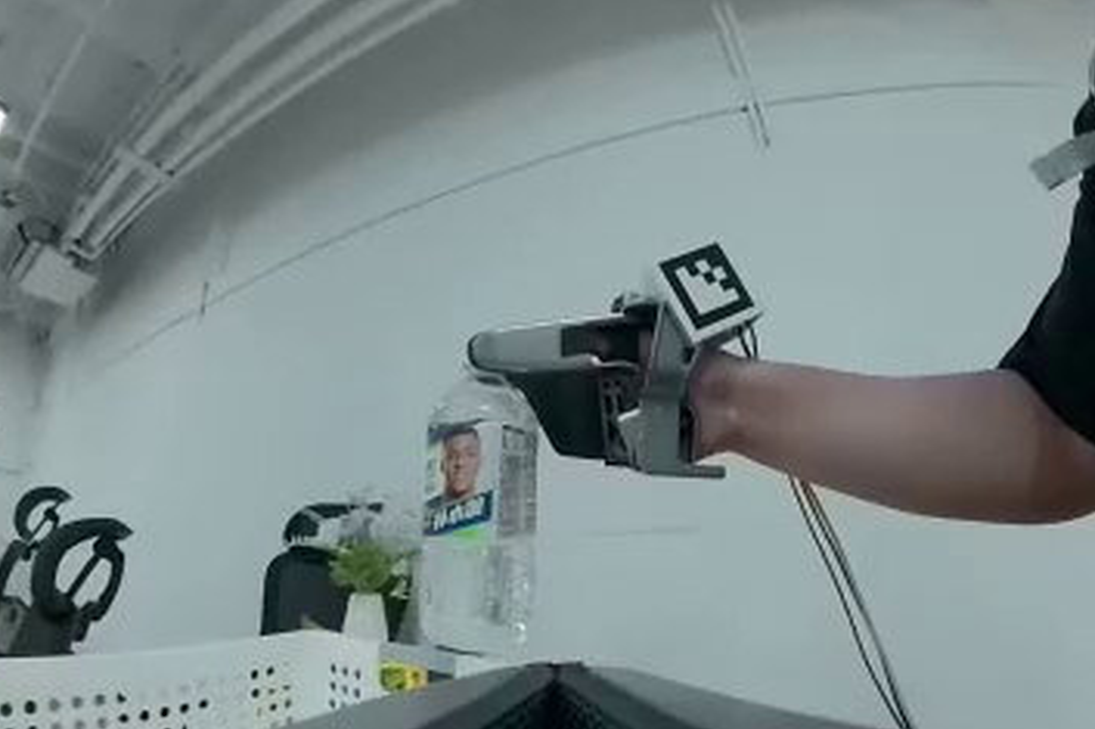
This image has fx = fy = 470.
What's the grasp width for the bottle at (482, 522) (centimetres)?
6.8cm.
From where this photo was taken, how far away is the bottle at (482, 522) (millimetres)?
270mm.
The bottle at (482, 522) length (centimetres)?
17.1cm.
